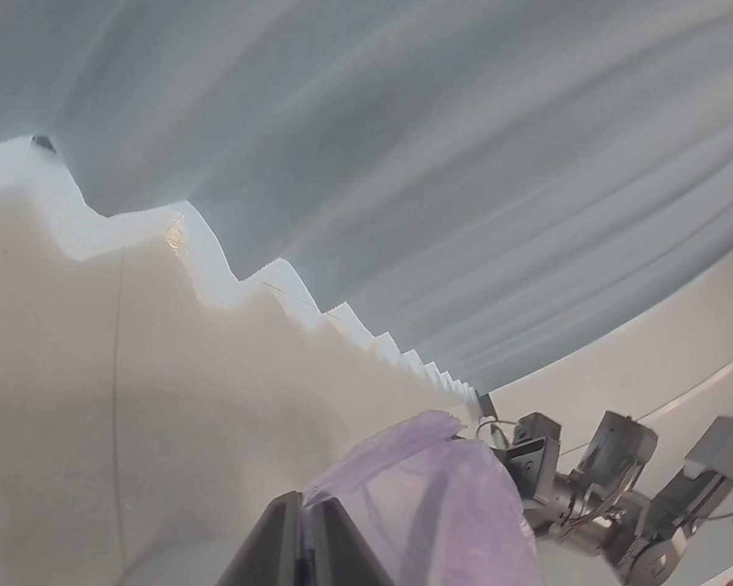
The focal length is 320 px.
Input: Checking: how far is the surface at (570, 267) from my camera right now?
Output: 81.4 cm
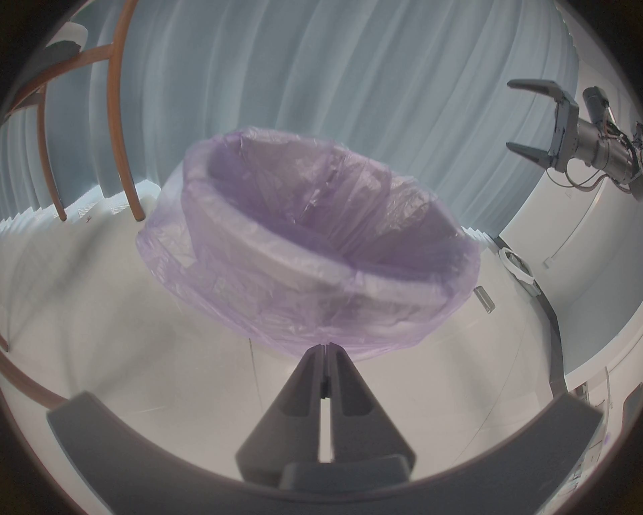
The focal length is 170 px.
Input: Checking: how far is the surface at (297, 103) from my camera right now?
Output: 36.4 cm
